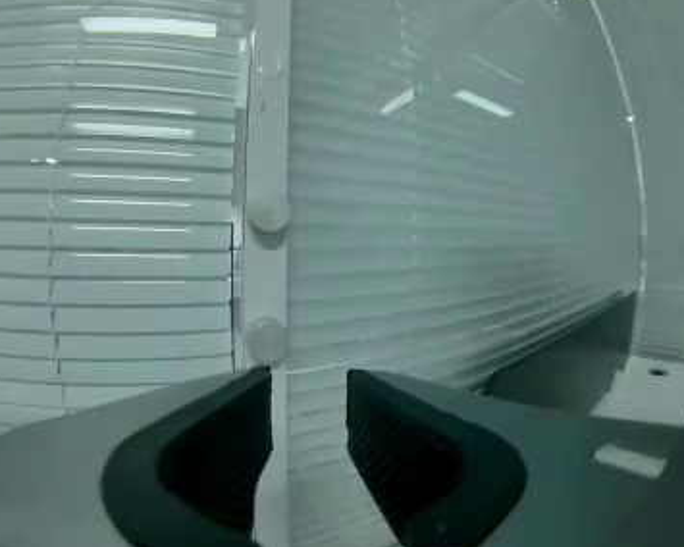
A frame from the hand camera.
### I need the actual distance from point [517, 182] to point [47, 260], not the on-screen one. No need to be exact.
53 centimetres

### between point [336, 16] and point [517, 182] which is further from camera
point [517, 182]

### Along the viewing direction, how far away is point [295, 54]? No need to be exact.
21 centimetres

